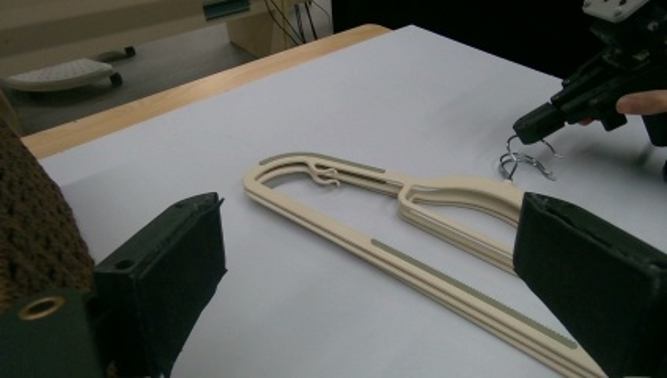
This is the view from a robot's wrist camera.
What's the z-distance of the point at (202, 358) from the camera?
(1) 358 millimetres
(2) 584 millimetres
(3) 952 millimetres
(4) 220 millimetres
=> (4) 220 millimetres
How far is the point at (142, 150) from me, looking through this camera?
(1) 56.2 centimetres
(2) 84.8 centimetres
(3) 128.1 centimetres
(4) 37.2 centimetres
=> (4) 37.2 centimetres
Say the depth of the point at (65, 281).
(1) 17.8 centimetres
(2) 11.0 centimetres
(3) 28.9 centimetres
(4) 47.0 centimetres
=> (1) 17.8 centimetres
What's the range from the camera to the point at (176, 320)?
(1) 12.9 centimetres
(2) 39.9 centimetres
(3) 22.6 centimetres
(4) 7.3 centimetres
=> (4) 7.3 centimetres
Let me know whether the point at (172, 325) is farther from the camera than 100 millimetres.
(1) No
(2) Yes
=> (1) No
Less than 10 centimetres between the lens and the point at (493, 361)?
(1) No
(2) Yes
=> (1) No
